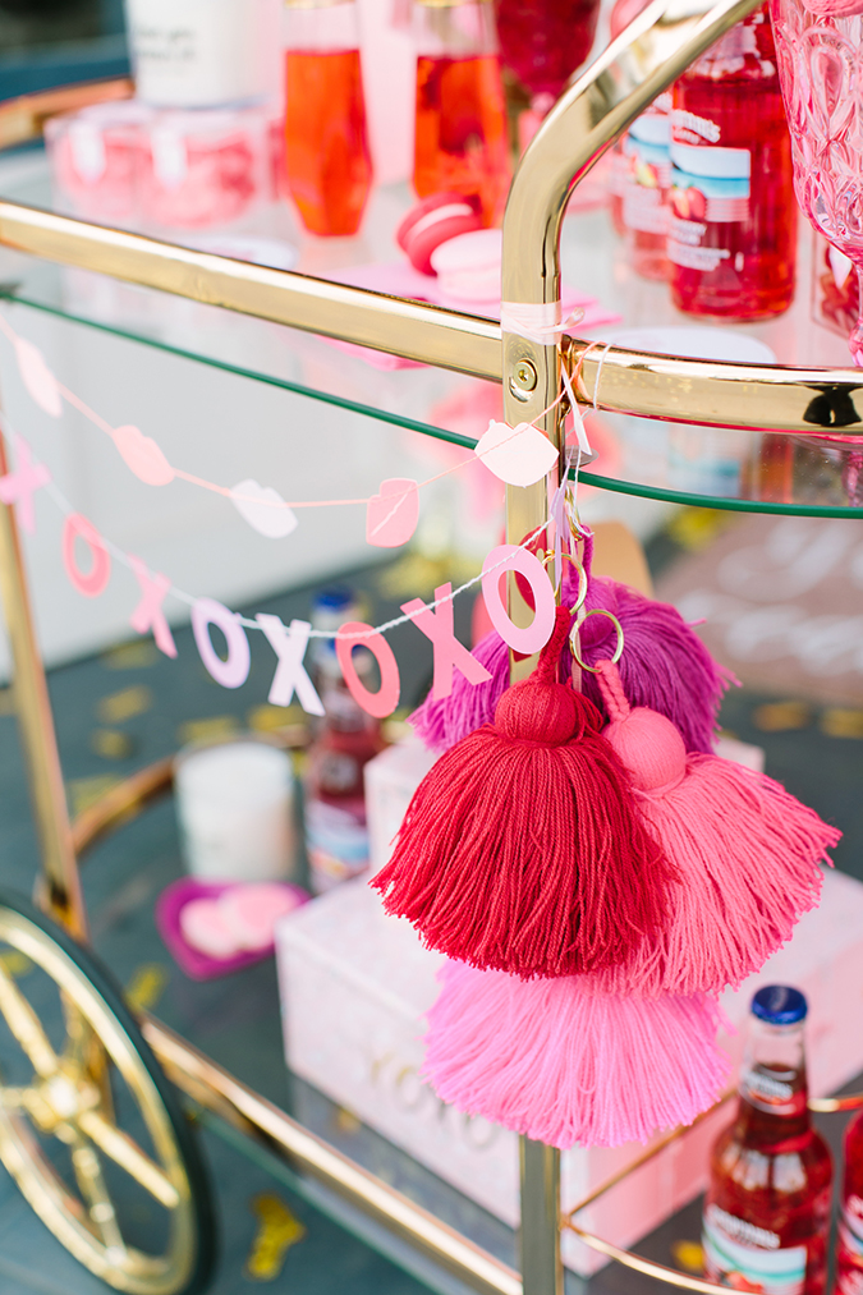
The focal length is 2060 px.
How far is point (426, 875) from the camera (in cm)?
76.2
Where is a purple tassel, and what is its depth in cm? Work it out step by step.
Pixel: (641, 667)
Opposite edges: (412, 713), (710, 657)
Size in pixels = √((710 - 412)² + (713 - 657)²) = 303 px
Actual size ≈ 12.4 cm
Distance = focal length · actual size / size in pixels = 2060 · 12.4 / 303 = 84.3 cm
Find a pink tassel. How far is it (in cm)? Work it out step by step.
Pixel: (711, 858)
Opposite edges: (610, 664), (746, 977)
Size in pixels = √((746 - 610)² + (977 - 664)²) = 341 px
Actual size ≈ 12.8 cm
Distance = focal length · actual size / size in pixels = 2060 · 12.8 / 341 = 77.3 cm
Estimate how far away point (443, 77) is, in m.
1.06
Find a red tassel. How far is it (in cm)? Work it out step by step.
Pixel: (529, 840)
Opposite edges: (520, 976), (560, 607)
Size in pixels = √((560 - 520)² + (976 - 607)²) = 371 px
Actual size ≈ 13.5 cm
Distance = focal length · actual size / size in pixels = 2060 · 13.5 / 371 = 75.0 cm
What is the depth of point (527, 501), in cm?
77.9
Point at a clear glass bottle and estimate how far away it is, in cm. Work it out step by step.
Pixel: (339, 768)
Opposite edges: (336, 885), (344, 592)
Size in pixels = √((344 - 336)² + (885 - 592)²) = 293 px
Actual size ≈ 21.3 cm
Distance = focal length · actual size / size in pixels = 2060 · 21.3 / 293 = 149.8 cm
